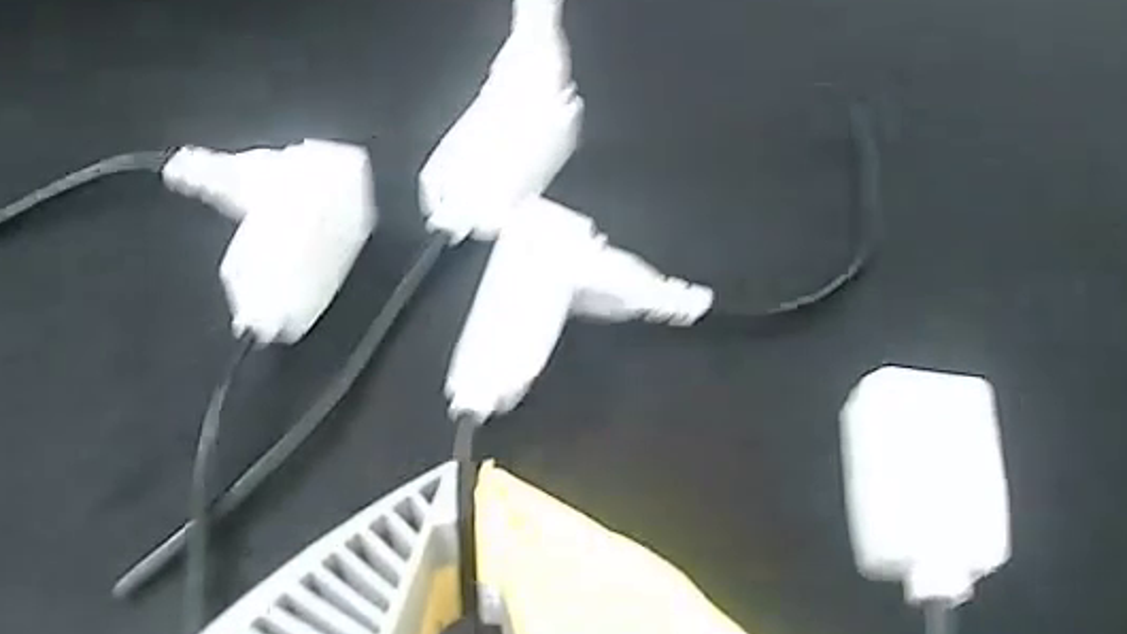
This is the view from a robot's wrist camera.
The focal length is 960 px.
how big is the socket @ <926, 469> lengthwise 5.8 cm.
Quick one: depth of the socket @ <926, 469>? 23.1 cm.
